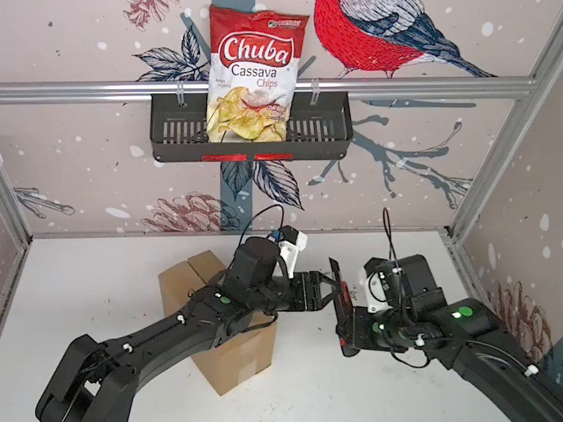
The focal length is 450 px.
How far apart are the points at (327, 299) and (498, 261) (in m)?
0.611
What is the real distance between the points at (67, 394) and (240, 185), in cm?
79.3
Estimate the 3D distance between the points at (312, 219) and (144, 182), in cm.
46.0
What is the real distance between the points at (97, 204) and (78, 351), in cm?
76.9
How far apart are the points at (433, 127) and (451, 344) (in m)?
0.699
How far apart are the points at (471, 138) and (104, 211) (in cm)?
92.8
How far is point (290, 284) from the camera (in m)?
0.759
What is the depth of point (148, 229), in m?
1.272
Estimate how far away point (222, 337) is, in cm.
66.2
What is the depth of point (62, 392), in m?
0.518
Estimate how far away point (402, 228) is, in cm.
128.2
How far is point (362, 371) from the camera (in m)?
0.963
